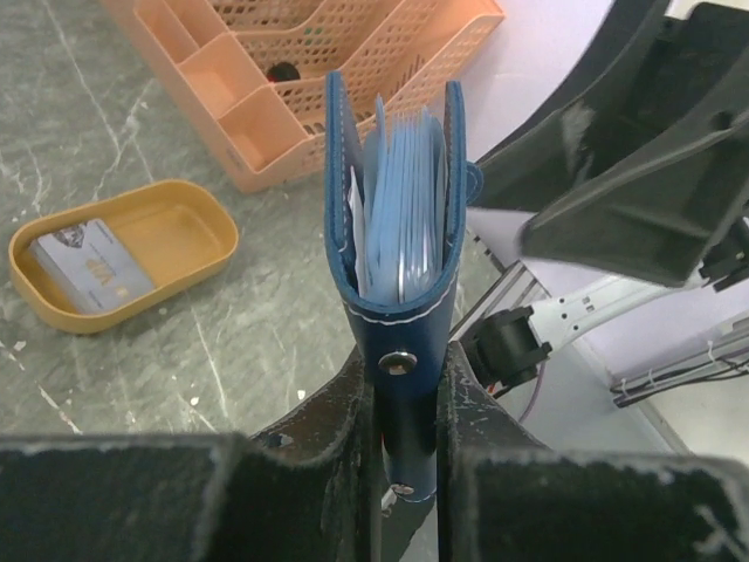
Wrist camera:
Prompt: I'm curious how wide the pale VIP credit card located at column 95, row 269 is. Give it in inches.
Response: 3in

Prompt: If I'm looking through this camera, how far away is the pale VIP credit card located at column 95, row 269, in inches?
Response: 18in

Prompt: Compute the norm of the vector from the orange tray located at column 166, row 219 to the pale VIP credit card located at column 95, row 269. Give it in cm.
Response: 10cm

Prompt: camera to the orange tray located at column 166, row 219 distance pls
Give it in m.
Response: 0.53m

